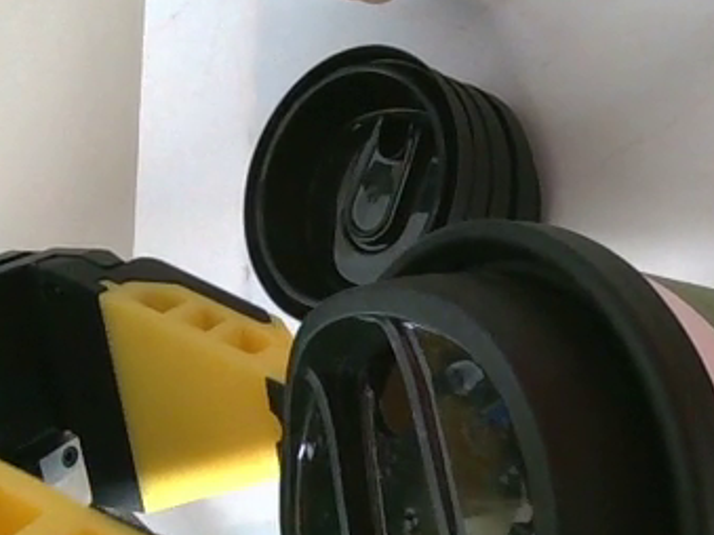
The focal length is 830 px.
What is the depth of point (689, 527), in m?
0.098
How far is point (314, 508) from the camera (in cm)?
13.5
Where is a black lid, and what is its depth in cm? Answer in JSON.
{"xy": [380, 150], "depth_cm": 27.2}
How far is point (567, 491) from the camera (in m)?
0.094
